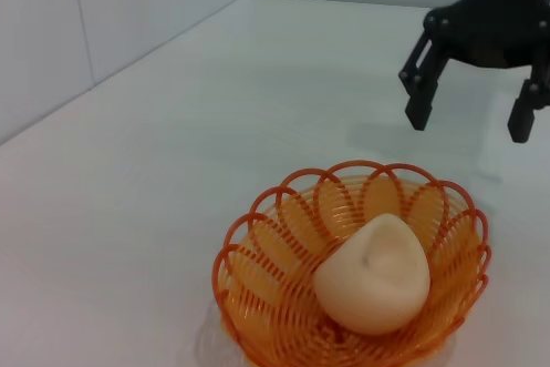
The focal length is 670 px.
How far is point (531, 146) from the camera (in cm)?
56.5
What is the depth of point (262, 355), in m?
0.324
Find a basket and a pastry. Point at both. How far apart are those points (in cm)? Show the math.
Basket: pixel (294, 226), depth ≈ 40.3 cm
Pastry: pixel (374, 274), depth ≈ 34.4 cm
Difference across the image ≈ 4.6 cm
Depth difference = 40.3 - 34.4 = 5.9 cm
Total distance = √(difference across the image² + depth difference²) = √(4.6² + 5.9²) = 7.5 cm
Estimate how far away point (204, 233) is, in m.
0.451
